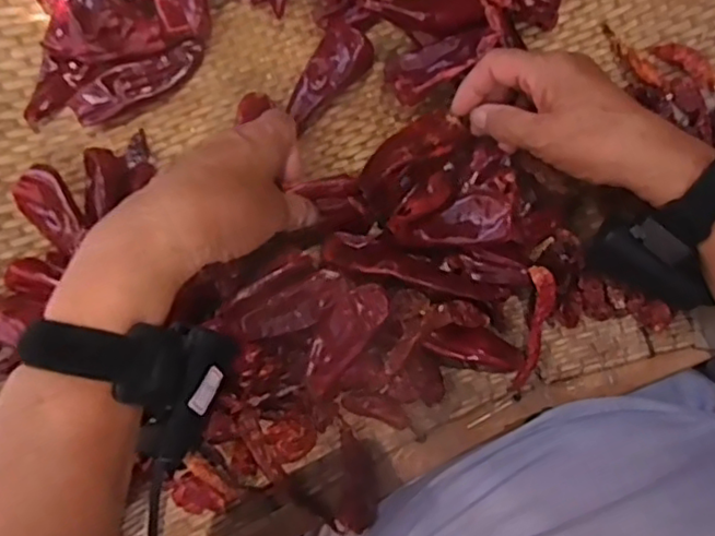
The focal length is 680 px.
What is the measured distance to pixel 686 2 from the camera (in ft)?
1.429

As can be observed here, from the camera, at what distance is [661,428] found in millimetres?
302

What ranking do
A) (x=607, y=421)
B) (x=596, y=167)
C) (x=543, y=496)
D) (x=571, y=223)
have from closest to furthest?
1. (x=543, y=496)
2. (x=607, y=421)
3. (x=596, y=167)
4. (x=571, y=223)

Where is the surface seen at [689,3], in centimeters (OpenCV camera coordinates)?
(22.4, -17.9, 43.4)

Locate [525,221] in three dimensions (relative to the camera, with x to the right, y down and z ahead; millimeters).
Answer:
(106, -29, 413)

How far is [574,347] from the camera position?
40.1 centimetres

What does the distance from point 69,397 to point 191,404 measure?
7.9 cm

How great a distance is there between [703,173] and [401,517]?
238mm

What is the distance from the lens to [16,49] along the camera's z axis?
514mm

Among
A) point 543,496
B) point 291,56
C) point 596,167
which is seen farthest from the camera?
point 291,56

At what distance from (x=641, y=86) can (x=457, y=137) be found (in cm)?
13.0

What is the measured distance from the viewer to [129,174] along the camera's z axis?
465mm

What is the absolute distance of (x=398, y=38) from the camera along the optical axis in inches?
19.03

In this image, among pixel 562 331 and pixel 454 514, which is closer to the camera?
pixel 454 514

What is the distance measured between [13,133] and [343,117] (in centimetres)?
22.2

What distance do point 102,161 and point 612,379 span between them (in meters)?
0.349

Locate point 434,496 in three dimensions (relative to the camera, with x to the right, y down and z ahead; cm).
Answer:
(3.8, 11.0, 31.9)

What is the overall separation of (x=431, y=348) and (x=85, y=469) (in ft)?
0.608

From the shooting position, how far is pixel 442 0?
456mm

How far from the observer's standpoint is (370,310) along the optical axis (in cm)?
38.1

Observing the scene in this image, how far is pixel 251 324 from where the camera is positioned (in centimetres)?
39.8

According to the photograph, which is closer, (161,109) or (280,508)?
(280,508)

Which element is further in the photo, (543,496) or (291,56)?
(291,56)
